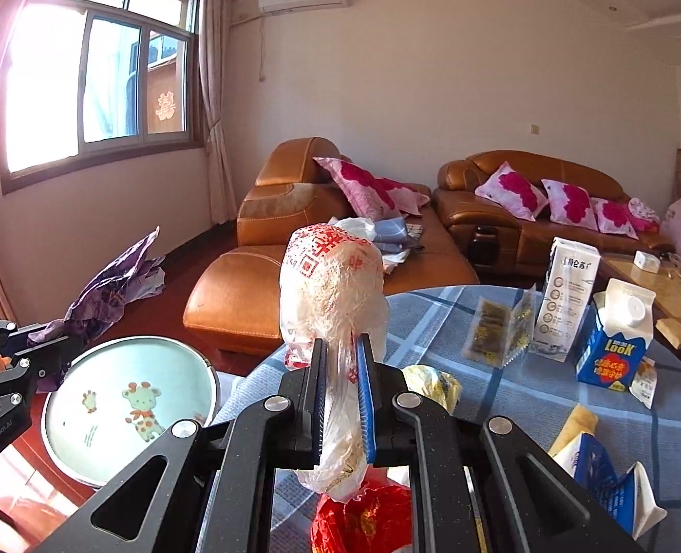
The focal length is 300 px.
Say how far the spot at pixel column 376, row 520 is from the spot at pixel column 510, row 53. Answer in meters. ~3.164 meters
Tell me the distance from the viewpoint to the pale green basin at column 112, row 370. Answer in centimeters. ~29.4 centimeters
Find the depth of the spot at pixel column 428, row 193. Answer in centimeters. ~221.4 centimeters
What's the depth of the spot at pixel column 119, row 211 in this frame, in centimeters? ~146.4 centimeters
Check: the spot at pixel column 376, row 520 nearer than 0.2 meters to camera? yes
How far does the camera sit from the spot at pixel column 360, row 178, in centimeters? ~149.6 centimeters
